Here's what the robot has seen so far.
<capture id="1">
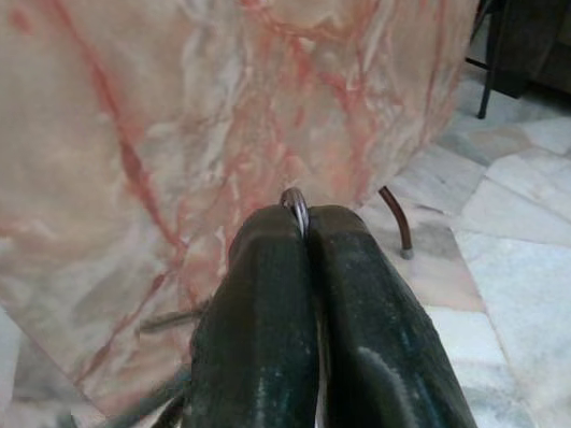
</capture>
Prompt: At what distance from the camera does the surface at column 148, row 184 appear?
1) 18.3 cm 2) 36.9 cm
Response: 2) 36.9 cm

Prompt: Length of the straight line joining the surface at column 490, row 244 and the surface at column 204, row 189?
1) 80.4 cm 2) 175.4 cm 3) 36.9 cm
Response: 1) 80.4 cm

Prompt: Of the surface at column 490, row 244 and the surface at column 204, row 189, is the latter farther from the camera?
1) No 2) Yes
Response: 1) No

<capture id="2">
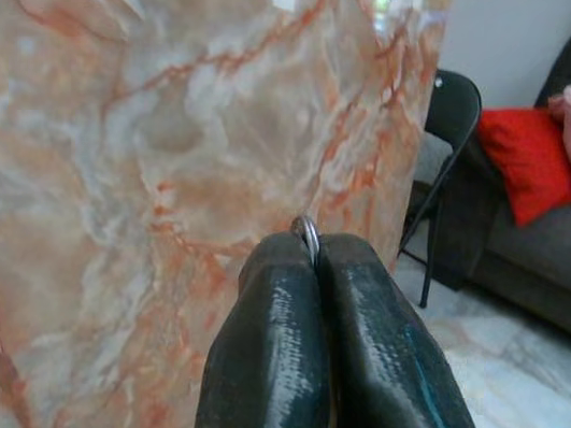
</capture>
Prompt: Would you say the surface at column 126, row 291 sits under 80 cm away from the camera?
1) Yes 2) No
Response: 1) Yes

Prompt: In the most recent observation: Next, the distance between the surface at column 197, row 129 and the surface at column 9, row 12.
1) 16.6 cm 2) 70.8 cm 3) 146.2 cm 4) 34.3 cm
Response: 1) 16.6 cm

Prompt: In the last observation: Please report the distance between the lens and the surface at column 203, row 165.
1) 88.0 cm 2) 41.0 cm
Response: 2) 41.0 cm

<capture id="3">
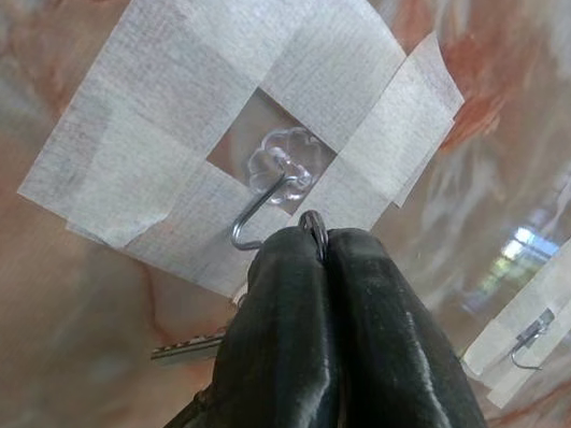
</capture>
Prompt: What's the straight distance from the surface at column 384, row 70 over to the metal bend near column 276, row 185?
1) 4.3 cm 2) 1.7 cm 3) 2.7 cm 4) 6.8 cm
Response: 1) 4.3 cm

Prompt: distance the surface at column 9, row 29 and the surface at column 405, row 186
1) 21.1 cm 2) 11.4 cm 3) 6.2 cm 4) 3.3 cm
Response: 2) 11.4 cm

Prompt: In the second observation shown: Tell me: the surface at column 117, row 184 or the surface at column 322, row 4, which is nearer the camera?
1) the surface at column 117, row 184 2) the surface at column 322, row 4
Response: 1) the surface at column 117, row 184

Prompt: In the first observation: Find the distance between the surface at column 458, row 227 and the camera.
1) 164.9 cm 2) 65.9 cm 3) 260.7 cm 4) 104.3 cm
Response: 4) 104.3 cm

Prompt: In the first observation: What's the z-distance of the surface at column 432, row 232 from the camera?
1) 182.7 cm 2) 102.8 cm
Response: 2) 102.8 cm

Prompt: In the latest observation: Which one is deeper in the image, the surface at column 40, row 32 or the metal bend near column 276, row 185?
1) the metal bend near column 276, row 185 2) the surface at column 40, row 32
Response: 1) the metal bend near column 276, row 185

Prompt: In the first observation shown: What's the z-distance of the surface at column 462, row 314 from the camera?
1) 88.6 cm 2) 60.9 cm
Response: 1) 88.6 cm

